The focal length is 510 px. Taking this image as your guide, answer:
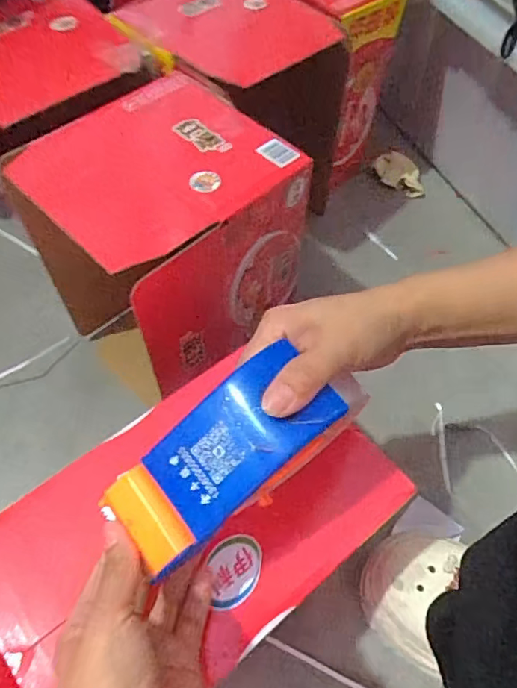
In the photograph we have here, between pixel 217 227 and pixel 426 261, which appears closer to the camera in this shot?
pixel 217 227

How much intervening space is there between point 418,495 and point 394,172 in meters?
0.519

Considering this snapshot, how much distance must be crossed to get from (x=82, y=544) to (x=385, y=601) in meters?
0.296

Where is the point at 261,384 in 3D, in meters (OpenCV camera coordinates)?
(0.002, 0.024, 0.293)

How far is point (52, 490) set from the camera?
384mm

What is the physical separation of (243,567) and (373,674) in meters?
0.250

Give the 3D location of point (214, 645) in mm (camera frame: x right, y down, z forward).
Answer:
(-29, 196, 325)

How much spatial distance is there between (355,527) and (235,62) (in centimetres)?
58.2

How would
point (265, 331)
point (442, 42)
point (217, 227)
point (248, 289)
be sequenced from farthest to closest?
point (442, 42), point (248, 289), point (217, 227), point (265, 331)

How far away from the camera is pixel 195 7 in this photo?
1.958 feet

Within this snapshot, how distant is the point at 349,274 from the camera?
2.554ft

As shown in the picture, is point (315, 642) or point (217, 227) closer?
point (217, 227)

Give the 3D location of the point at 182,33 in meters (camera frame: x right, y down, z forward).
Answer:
(-0.093, -0.381, 0.624)

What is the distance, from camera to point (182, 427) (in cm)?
29.5

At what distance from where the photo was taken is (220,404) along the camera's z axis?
0.291m

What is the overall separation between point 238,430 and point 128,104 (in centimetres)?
36.1

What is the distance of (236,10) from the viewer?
1.980ft

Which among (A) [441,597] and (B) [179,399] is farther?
(A) [441,597]

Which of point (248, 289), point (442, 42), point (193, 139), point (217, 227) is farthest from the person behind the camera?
point (442, 42)

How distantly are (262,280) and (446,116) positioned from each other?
17.67 inches

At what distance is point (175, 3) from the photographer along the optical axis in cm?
59.8

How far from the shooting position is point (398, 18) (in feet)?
2.036

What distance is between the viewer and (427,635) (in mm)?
465
